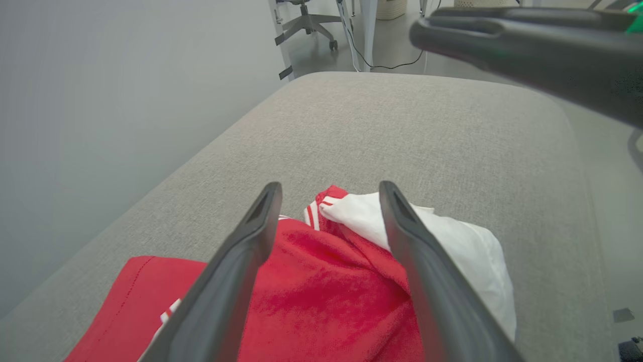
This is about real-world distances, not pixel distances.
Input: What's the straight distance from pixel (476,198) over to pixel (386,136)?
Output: About 13.0 cm.
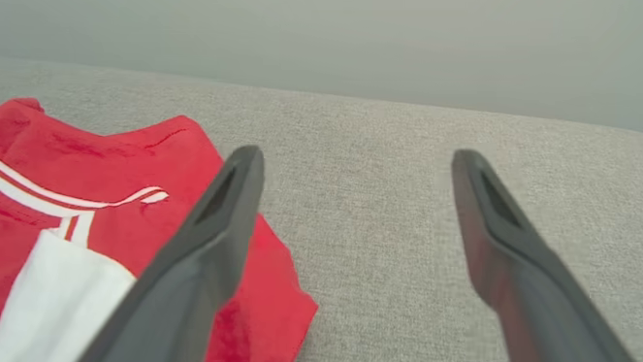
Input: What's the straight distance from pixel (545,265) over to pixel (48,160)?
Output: About 29.4 cm.
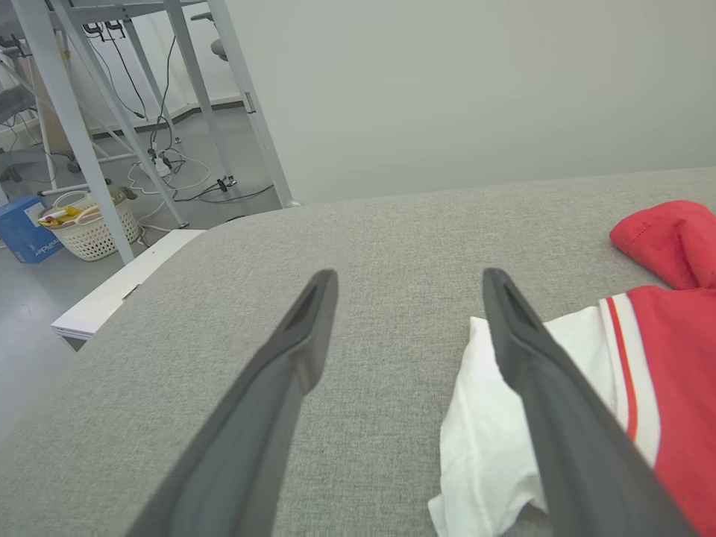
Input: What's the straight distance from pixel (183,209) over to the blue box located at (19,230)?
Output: About 51.4 cm.
